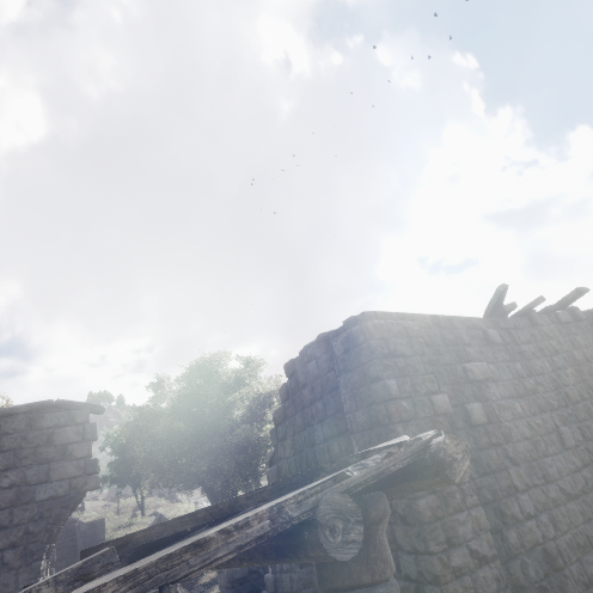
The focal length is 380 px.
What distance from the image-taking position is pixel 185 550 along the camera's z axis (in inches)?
64.4

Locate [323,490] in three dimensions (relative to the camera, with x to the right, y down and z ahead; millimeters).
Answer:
(148, 1049, 2070)

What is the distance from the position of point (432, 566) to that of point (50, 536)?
859cm

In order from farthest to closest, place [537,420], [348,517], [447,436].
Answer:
[537,420] > [447,436] > [348,517]

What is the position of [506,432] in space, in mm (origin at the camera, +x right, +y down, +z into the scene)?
(4270, 2774, 7747)

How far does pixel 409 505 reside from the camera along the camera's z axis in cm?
581

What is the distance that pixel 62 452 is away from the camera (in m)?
9.93

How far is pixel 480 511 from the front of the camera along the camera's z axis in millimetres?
6097

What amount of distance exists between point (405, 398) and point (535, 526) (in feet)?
11.2

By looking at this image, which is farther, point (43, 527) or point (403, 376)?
point (43, 527)

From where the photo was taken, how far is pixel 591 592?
22.0 ft

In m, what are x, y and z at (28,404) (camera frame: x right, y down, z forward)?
(-6.94, 2.83, 10.06)

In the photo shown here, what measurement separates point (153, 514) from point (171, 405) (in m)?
23.4

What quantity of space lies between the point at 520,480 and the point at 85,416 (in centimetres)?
1047

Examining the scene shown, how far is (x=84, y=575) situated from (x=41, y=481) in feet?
30.4

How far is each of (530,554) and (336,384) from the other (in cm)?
433

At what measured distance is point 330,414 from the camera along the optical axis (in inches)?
329

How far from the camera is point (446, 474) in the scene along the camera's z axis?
95.2 inches

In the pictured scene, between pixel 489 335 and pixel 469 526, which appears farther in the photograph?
pixel 489 335

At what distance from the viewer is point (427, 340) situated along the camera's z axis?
26.2ft

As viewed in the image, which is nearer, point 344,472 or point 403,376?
point 344,472

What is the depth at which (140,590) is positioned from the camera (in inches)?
58.9

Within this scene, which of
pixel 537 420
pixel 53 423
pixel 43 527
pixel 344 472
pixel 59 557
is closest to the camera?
pixel 344 472
